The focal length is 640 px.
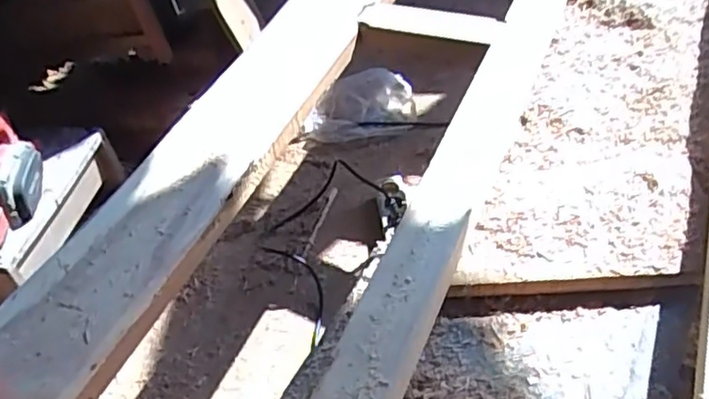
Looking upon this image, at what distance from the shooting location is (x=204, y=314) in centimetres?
120.3

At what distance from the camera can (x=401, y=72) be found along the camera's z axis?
60.70 inches

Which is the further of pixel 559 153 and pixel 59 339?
pixel 559 153

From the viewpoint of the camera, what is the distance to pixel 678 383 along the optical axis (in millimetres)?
485

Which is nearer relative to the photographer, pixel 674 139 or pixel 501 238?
pixel 501 238

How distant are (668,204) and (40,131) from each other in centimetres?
129.8

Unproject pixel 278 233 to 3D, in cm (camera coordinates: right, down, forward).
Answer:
(-15.8, 7.1, 132.0)

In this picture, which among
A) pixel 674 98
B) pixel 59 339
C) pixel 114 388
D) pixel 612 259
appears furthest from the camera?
pixel 114 388

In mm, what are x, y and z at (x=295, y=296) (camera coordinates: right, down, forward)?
(-111, 183, 1199)

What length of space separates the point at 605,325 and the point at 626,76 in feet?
1.12

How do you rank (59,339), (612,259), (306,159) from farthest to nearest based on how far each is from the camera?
(306,159) > (612,259) > (59,339)

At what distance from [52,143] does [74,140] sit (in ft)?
0.15

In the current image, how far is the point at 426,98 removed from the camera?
1.56 m

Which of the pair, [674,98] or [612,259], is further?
[674,98]

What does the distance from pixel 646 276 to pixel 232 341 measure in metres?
0.79

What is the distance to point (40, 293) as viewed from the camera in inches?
20.40

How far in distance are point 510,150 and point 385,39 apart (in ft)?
0.78

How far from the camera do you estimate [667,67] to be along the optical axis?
0.72 meters

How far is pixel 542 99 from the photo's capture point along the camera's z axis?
70.2cm

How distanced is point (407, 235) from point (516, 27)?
1.139 feet

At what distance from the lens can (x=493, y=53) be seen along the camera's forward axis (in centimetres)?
68.2

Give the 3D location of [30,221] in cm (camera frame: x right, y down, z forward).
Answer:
(-60.8, 4.1, 119.6)

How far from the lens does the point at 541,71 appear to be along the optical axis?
0.73 metres
